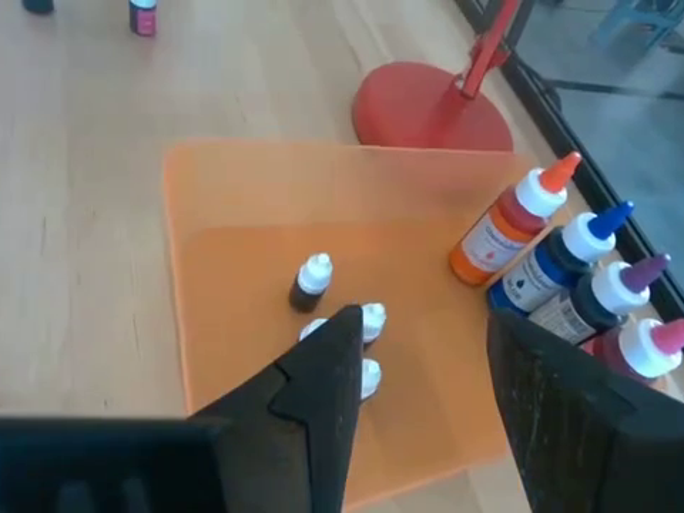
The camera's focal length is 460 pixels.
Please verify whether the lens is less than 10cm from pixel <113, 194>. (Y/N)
N

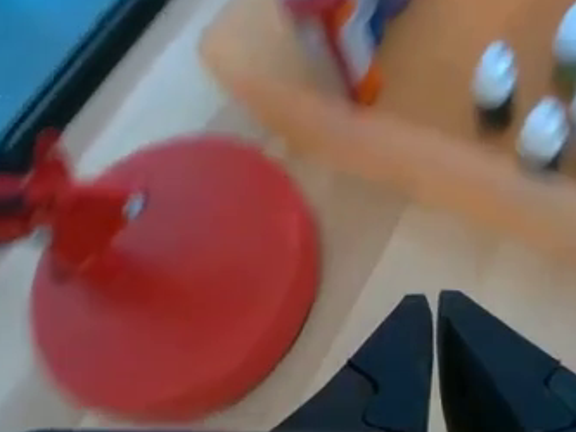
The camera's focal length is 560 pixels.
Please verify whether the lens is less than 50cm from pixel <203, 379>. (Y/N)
Y

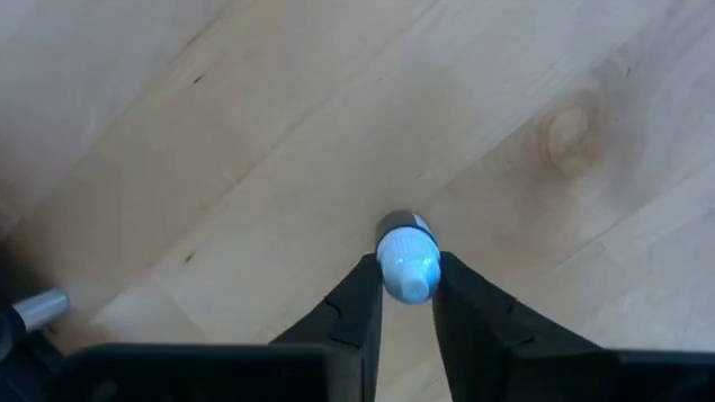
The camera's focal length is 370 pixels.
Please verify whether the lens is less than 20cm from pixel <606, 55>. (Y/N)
Y

